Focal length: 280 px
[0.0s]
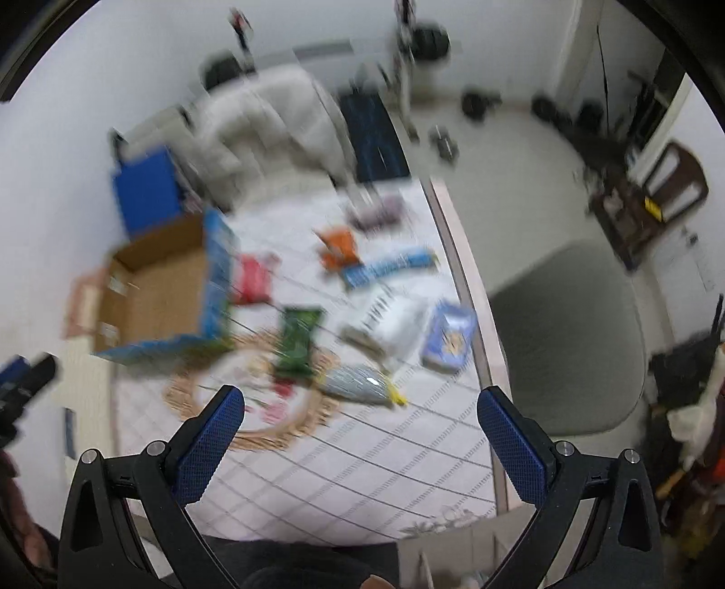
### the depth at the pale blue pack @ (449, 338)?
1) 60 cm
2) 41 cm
2) 41 cm

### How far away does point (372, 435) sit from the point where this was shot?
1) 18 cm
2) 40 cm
2) 40 cm

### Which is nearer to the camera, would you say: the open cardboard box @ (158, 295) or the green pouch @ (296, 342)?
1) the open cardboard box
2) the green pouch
2) the green pouch

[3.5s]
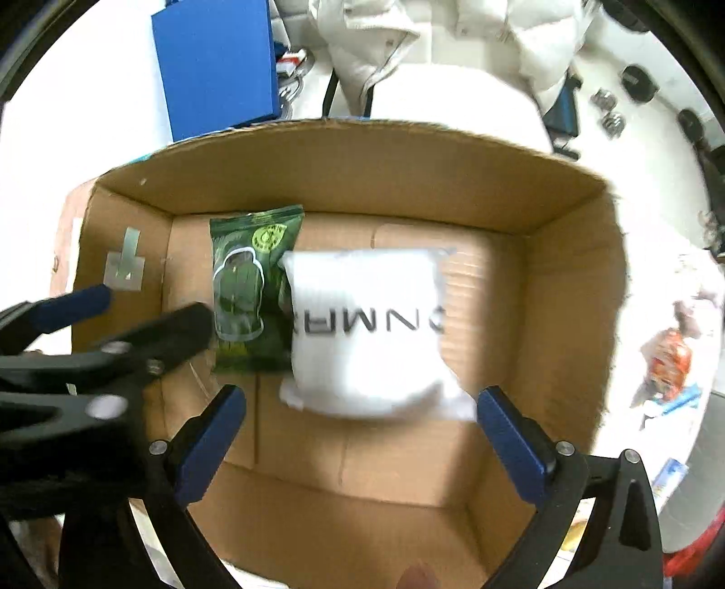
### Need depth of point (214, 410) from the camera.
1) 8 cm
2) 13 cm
1) 8 cm

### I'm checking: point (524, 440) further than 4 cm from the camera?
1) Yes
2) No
1) Yes

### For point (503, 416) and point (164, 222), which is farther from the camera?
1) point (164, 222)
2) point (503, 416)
1) point (164, 222)

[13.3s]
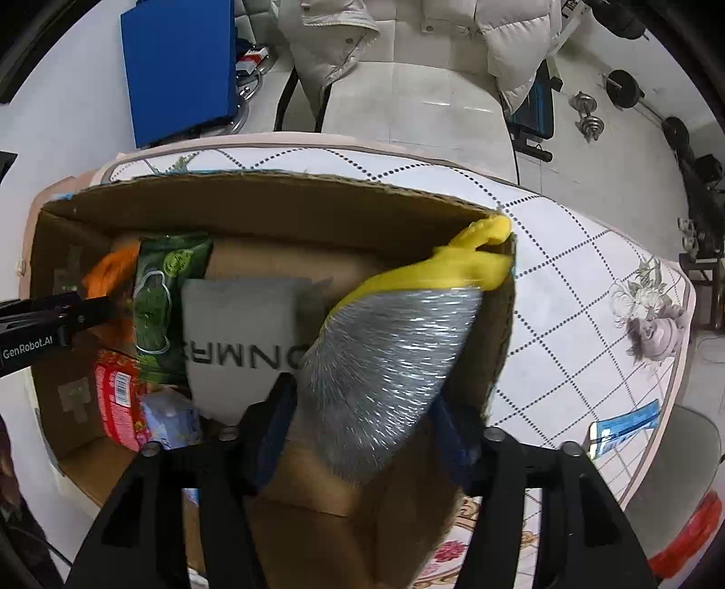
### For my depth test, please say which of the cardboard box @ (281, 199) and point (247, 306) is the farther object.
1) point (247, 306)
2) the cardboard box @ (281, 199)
1) point (247, 306)

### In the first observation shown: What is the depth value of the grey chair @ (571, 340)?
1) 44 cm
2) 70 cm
1) 44 cm

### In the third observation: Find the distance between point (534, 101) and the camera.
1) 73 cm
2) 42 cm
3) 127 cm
1) 73 cm

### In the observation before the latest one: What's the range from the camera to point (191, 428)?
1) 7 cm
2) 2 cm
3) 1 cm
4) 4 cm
1) 7 cm

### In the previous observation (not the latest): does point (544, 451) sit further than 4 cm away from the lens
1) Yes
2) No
1) Yes

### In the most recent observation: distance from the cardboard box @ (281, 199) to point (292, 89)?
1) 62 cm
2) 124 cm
1) 62 cm

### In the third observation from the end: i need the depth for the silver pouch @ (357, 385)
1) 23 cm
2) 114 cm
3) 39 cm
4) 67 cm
3) 39 cm

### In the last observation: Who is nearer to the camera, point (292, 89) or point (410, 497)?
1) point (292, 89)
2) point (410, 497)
2) point (410, 497)

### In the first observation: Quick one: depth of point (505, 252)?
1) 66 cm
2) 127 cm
2) 127 cm

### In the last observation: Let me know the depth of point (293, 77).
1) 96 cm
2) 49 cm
2) 49 cm

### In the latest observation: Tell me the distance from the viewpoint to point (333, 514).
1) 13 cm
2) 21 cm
2) 21 cm

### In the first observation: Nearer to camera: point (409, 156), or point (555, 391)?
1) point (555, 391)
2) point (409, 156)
1) point (555, 391)

